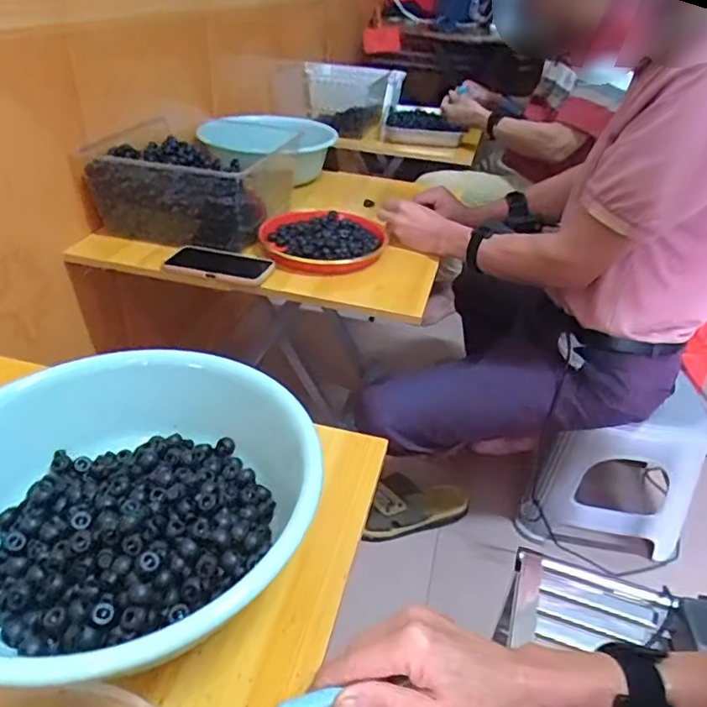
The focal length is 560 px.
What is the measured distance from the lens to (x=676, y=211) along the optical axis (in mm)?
677

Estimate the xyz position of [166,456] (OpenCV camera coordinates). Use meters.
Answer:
(-0.171, 0.094, 0.515)

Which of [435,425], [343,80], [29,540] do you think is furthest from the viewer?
[343,80]

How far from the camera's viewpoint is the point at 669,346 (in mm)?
849

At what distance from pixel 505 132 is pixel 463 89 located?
0.144m

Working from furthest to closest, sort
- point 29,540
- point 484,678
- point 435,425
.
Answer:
1. point 435,425
2. point 29,540
3. point 484,678

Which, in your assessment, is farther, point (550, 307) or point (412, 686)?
point (550, 307)

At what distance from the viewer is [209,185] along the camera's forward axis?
84.5 centimetres

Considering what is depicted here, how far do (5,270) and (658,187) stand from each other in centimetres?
87.6

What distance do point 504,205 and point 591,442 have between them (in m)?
0.438

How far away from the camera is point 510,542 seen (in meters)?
1.077

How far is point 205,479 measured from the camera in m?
0.488

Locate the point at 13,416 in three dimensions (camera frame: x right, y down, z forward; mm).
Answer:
(-287, 54, 475)

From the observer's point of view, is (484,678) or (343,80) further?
(343,80)

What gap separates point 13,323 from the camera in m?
0.838

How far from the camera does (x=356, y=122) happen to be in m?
1.396

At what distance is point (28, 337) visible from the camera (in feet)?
2.836

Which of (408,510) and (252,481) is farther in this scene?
(408,510)

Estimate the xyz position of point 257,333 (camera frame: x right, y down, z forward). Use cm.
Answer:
(-19.8, -4.1, 115.4)

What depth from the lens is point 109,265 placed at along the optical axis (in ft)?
2.868

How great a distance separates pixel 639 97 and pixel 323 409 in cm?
79.2

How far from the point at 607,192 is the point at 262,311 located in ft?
2.120

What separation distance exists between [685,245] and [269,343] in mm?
759
